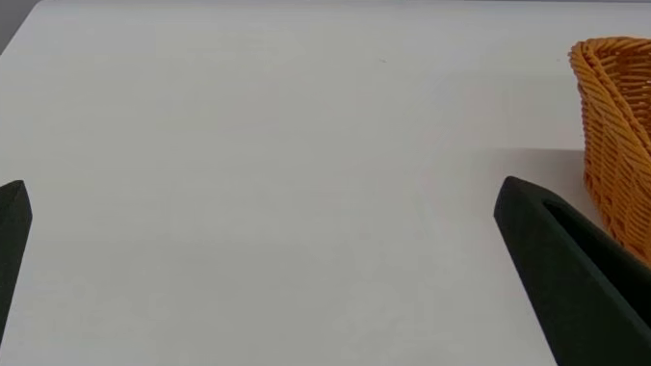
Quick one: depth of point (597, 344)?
Roughly 3.8 in from the viewpoint.
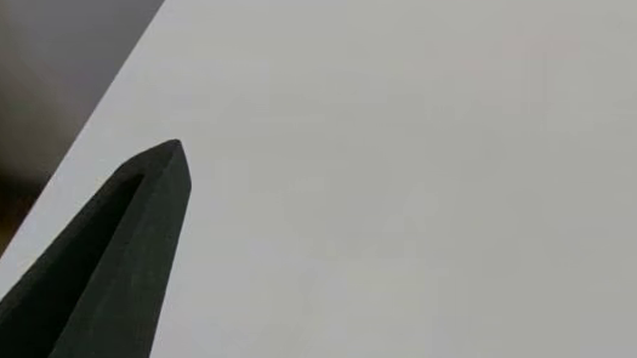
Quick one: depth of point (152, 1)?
Roughly 36.7 in from the viewpoint.
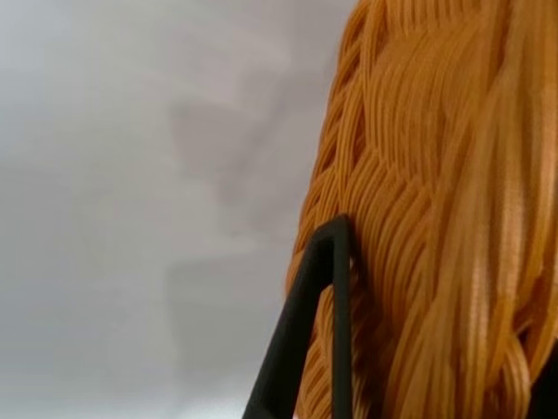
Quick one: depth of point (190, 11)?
Roughly 7.4 in from the viewpoint.
